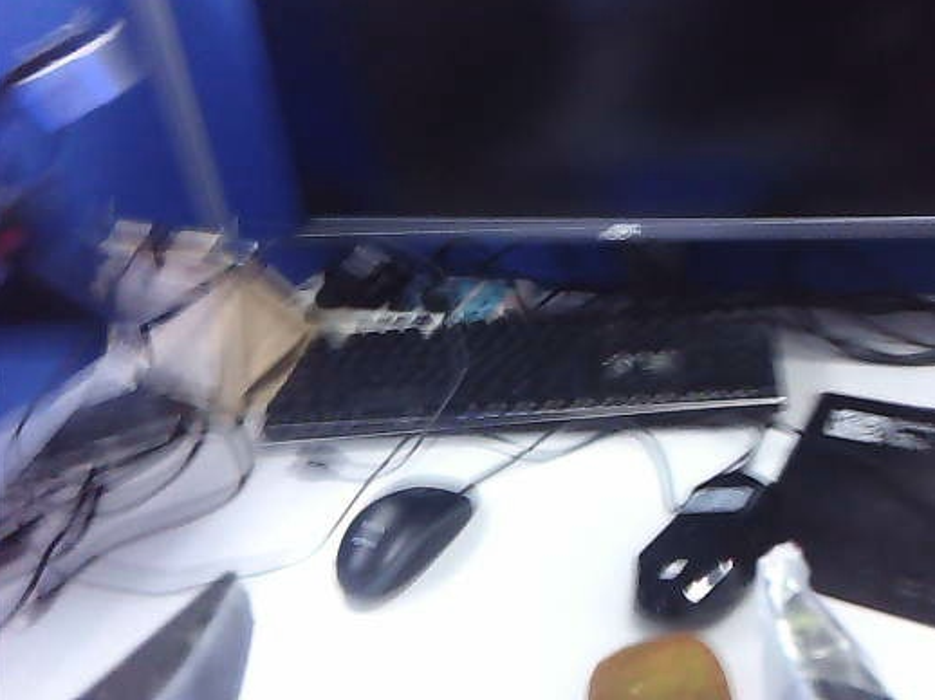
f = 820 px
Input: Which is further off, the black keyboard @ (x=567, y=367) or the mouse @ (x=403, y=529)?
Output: Of the black keyboard @ (x=567, y=367) and the mouse @ (x=403, y=529), the more remote from the camera is the black keyboard.
